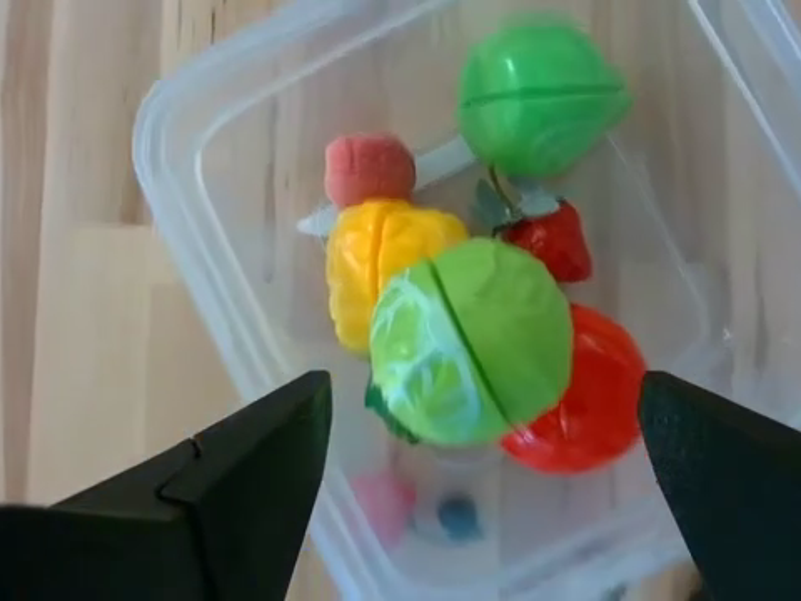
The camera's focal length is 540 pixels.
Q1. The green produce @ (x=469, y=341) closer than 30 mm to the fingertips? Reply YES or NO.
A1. YES

